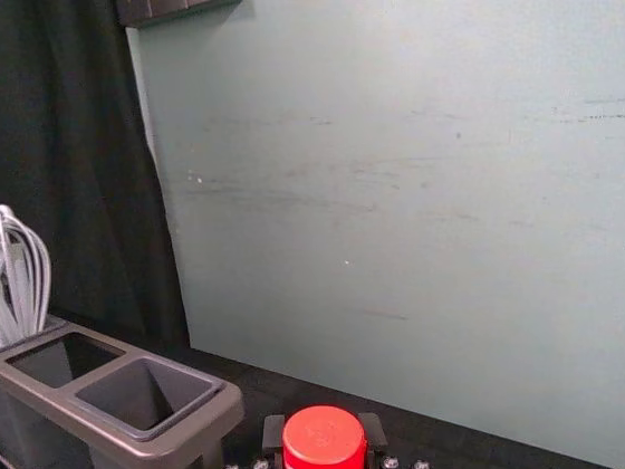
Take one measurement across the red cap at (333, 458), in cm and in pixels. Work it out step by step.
True span ≈ 2.5 cm
Edges: (284, 458), (364, 458)
Span in the image = 364 - 284 = 80 px
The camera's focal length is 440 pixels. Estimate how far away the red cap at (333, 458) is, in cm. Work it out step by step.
Distance = focal length × true span / span in the image = 440 × 2.5 / 80 = 13.8 cm
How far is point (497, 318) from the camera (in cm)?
66.8
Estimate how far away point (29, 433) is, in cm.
29.7
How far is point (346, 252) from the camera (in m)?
0.767
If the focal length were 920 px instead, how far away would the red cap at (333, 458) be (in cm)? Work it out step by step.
Distance = focal length × true span / span in the image = 920 × 2.5 / 80 = 28.8 cm
